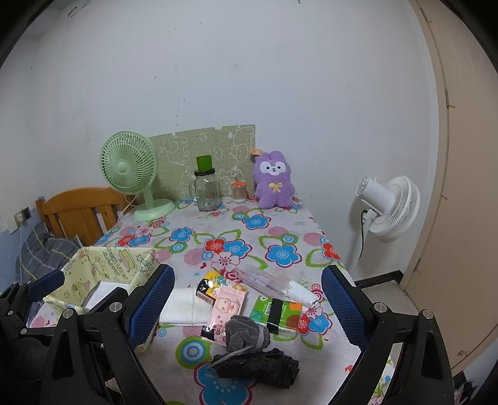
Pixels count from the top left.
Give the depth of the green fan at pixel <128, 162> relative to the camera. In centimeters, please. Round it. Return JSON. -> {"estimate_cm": 49}
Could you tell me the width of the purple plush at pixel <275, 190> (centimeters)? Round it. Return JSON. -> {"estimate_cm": 12}
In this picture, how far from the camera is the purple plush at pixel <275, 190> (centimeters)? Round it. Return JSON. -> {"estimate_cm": 63}
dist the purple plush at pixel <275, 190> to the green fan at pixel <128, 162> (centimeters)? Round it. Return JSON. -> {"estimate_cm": 48}
